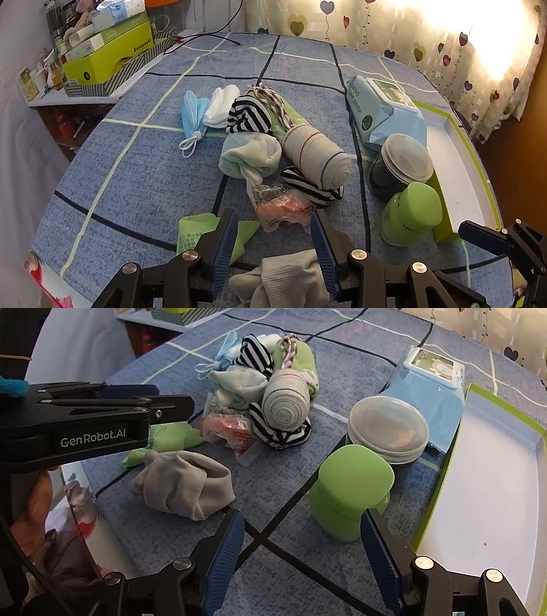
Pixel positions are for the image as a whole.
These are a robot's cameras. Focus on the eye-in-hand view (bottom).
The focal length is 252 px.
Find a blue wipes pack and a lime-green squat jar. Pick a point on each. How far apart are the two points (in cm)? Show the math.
Blue wipes pack: at (428, 392), depth ≈ 21.9 cm
Lime-green squat jar: at (353, 489), depth ≈ 15.5 cm
Difference across the image ≈ 12.3 cm
Depth difference = 21.9 - 15.5 = 6.4 cm
Distance = √(difference across the image² + depth difference²) = √(12.3² + 6.4²) = 13.9 cm
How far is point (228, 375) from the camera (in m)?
0.263
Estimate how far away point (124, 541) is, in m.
0.174
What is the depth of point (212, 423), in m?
0.234
